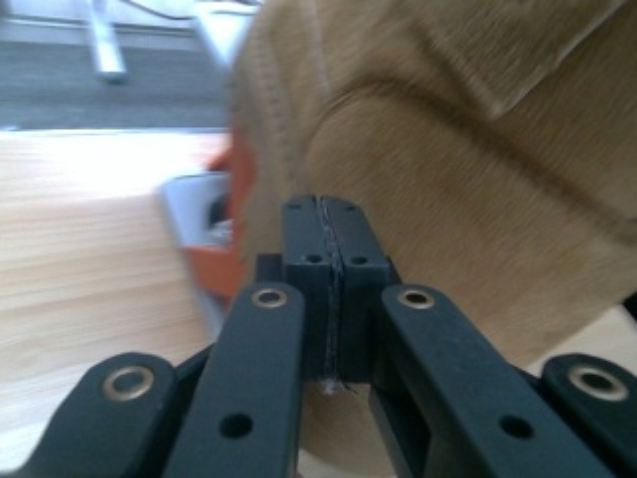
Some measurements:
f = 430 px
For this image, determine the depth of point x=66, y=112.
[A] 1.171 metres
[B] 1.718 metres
[A]
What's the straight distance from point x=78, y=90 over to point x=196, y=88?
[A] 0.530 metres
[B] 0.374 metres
[B]
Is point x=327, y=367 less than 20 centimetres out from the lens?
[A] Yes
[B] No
[A]
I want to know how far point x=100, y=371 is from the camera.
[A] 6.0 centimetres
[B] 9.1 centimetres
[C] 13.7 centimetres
[A]
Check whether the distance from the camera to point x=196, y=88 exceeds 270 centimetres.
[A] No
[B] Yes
[A]
